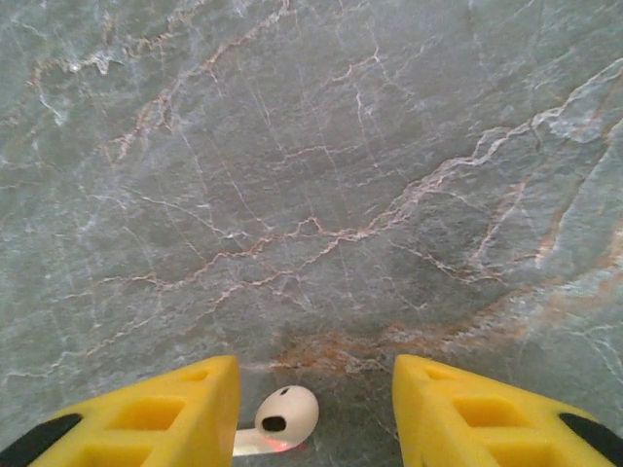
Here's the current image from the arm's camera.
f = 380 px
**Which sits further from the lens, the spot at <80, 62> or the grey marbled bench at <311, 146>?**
the spot at <80, 62>

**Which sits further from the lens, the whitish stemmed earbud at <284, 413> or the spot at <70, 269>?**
the spot at <70, 269>

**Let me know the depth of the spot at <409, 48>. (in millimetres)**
99 mm

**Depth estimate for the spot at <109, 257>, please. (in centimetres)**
12.5 cm

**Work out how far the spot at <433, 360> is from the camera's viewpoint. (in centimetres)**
9.2 cm

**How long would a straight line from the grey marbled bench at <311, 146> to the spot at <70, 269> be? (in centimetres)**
9.4 cm

